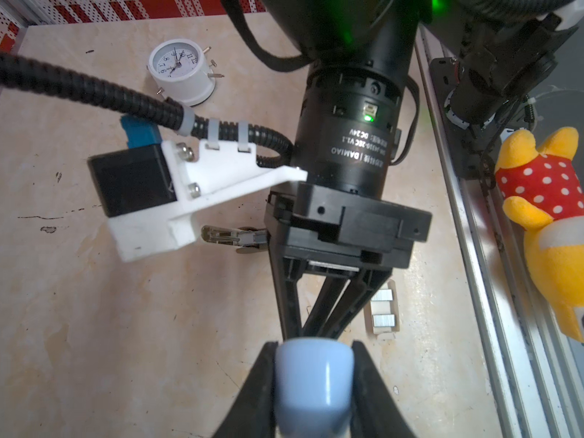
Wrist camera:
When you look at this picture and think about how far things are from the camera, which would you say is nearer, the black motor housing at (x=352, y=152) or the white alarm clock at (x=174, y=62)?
black motor housing
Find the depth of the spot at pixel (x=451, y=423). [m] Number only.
0.254
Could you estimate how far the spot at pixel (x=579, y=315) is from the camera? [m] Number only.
0.212
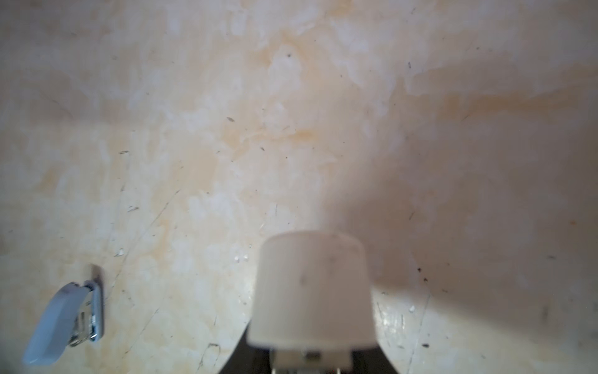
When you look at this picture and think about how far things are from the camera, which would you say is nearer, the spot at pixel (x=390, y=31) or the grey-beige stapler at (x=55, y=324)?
spot at pixel (x=390, y=31)
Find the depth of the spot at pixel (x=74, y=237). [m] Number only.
0.232
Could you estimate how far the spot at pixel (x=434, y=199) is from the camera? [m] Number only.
0.109
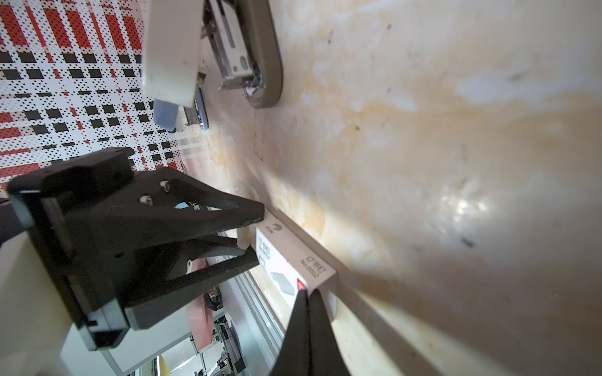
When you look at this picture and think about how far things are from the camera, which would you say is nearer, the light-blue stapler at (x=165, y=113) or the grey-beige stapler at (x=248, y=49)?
grey-beige stapler
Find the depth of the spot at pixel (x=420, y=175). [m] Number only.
0.053
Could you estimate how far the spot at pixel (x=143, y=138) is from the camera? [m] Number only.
0.624
